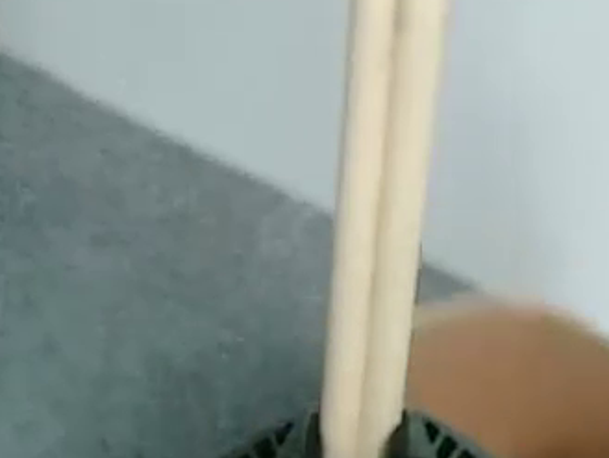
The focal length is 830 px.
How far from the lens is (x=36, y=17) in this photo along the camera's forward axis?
73.2 cm

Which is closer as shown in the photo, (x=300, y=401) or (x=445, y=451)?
(x=445, y=451)

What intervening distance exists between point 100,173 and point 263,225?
0.135 metres

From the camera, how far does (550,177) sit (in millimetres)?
461

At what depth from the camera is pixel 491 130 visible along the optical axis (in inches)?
18.99

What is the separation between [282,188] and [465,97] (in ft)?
0.556

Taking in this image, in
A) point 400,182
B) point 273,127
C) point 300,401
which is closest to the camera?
point 400,182

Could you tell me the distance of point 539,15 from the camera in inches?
17.25

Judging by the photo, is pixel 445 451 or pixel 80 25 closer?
pixel 445 451

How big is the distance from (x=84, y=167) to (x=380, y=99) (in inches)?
22.10

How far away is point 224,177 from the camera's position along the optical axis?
2.075 feet

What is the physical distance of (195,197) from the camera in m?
0.609

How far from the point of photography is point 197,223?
579 millimetres

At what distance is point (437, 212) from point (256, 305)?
0.414 feet

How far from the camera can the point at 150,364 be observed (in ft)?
1.497

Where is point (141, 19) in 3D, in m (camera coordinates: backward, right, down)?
(-0.655, -0.120, -0.156)

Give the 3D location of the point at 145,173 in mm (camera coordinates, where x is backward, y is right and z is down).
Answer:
(-631, -115, -40)
